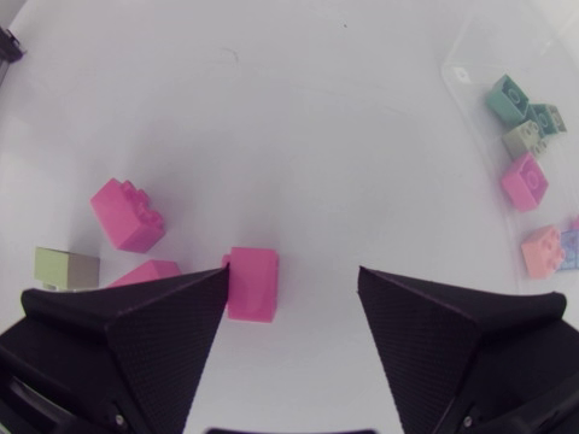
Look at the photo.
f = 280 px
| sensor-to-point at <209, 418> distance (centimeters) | 12.4 |
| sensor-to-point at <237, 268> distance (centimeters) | 11.3 |
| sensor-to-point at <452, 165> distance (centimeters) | 15.9 |
